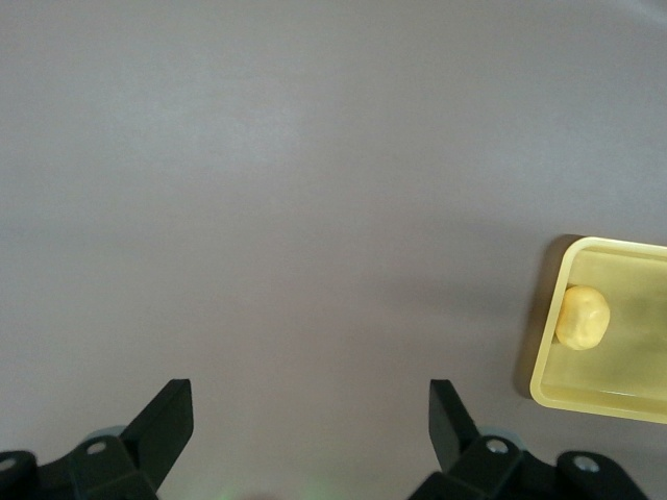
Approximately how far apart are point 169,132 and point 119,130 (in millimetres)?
73

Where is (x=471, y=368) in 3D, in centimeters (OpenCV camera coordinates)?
(20.5, 17.3, 61.1)

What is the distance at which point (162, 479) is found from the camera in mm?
128

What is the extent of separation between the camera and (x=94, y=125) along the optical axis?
565 mm

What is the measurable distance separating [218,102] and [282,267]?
24.5 cm

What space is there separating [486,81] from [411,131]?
115 millimetres

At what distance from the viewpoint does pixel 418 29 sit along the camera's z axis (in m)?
0.517

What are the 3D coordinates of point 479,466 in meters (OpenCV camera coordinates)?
(0.035, 0.051, 0.097)

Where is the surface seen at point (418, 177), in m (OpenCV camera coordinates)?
(0.113, -0.106, 0.556)

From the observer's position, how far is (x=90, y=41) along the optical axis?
0.541 meters

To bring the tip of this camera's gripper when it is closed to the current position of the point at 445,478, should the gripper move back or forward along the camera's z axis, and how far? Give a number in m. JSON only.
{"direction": "back", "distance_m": 0.078}

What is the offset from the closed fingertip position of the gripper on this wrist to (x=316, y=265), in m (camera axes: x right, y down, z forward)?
(-0.019, -0.047, 0.425)

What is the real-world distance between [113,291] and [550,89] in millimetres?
687

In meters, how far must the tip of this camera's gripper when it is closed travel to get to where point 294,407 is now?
0.511

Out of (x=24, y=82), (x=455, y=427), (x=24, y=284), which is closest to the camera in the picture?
(x=455, y=427)

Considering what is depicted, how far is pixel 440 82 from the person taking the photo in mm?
529

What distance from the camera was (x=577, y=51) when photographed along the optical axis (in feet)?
1.683

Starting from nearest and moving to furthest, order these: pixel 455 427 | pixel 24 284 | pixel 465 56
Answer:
pixel 455 427
pixel 465 56
pixel 24 284

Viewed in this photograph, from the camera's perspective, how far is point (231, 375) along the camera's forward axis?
2.080 ft

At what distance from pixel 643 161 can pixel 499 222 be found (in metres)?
0.201

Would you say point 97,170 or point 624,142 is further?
point 97,170

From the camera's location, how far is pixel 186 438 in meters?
0.145

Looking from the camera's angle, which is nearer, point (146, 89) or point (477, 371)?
point (146, 89)

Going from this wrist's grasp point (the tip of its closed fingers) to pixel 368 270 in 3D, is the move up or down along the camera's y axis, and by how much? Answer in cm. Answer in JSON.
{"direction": "up", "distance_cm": 3.9}

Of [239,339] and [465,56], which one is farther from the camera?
[239,339]

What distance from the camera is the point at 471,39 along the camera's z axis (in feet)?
1.696

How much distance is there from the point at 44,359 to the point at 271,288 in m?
0.400
